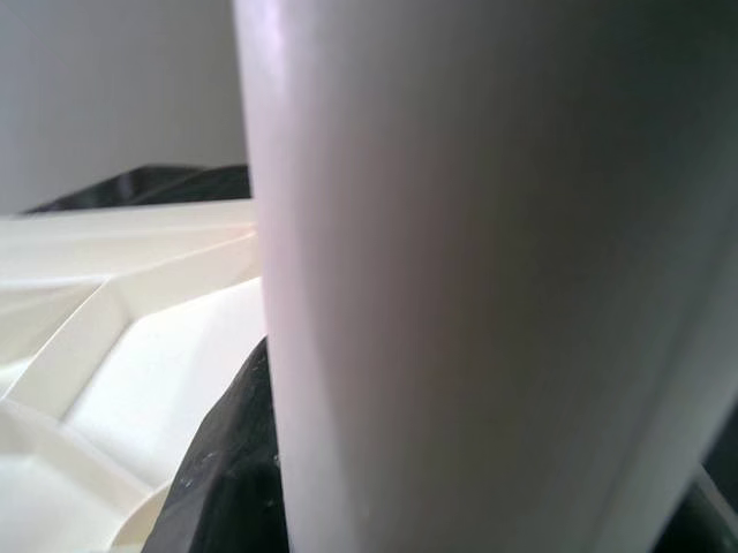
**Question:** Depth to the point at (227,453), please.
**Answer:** 2.5 inches.

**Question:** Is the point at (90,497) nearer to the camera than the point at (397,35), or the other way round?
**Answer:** The point at (397,35).

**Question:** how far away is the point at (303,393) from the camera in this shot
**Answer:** 2.5 inches.

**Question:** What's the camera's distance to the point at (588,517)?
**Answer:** 2.6 inches.

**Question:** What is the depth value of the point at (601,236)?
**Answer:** 1.9 inches.

